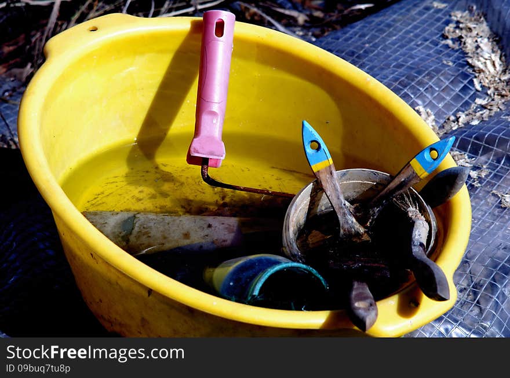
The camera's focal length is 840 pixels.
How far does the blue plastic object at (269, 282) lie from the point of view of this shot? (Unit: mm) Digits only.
697
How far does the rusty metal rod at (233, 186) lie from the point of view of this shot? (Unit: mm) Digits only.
852
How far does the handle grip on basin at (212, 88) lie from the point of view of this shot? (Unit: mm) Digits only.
801
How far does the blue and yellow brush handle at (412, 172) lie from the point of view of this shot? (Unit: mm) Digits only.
704
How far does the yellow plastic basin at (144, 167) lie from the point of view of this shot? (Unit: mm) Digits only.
899
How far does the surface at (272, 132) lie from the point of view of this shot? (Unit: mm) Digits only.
910
